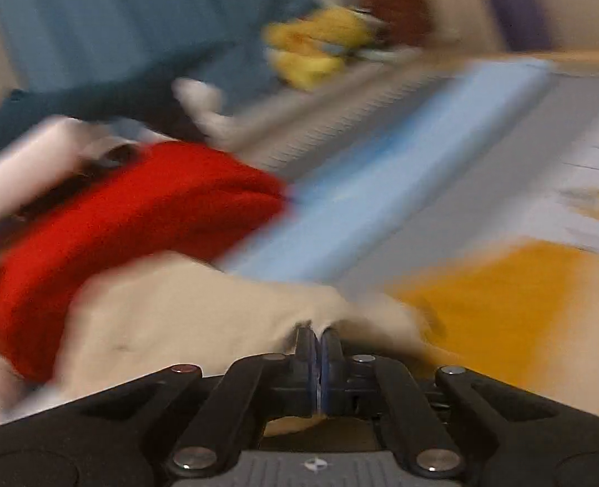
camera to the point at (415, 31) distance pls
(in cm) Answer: 123.1 cm.
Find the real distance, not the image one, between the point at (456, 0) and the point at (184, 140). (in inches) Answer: 44.4 in.
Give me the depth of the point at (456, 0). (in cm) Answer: 122.9 cm.
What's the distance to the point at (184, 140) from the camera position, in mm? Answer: 785 mm.
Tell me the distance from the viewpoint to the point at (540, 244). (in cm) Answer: 38.0 cm.
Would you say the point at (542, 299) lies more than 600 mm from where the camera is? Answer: No.
